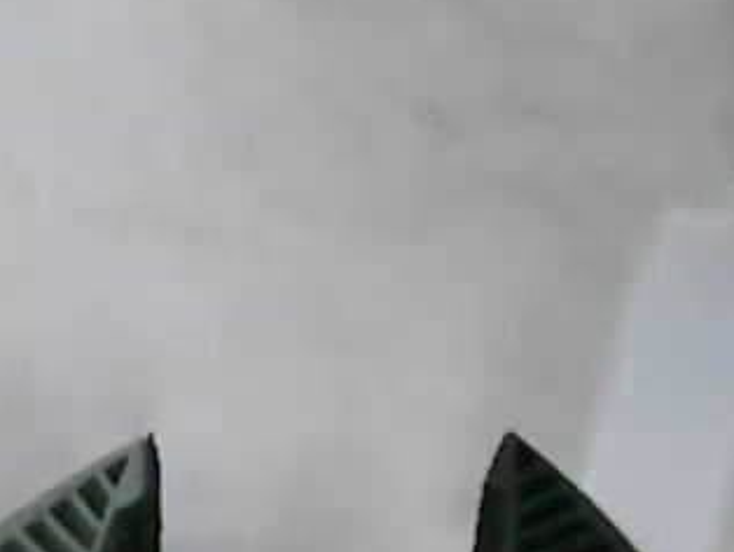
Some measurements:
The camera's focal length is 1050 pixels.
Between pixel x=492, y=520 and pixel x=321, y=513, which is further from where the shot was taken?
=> Pixel x=321, y=513.
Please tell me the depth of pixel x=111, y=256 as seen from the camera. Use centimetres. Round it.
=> 20 centimetres.
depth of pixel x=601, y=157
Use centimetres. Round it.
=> 18 centimetres.
